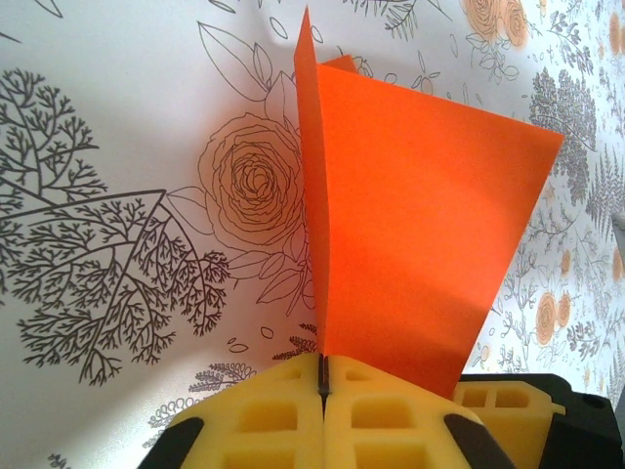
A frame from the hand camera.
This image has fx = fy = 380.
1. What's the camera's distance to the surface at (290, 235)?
Somewhere near 4.8 in.
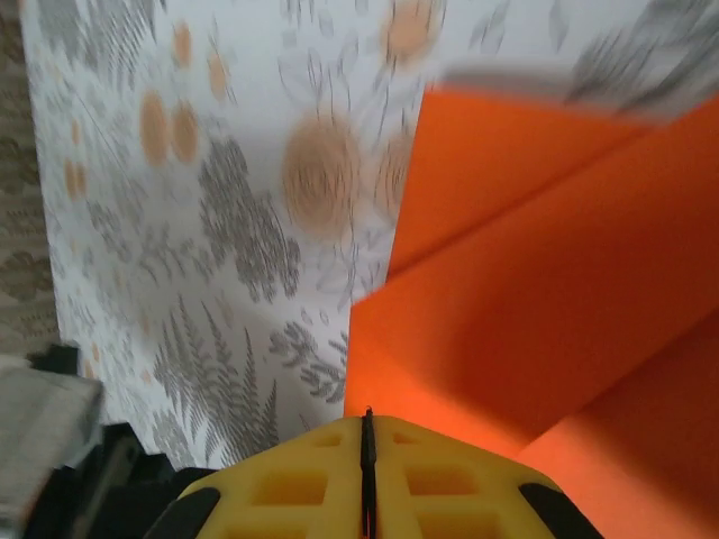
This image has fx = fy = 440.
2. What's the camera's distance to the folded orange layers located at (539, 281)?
Somewhere near 3.4 in.
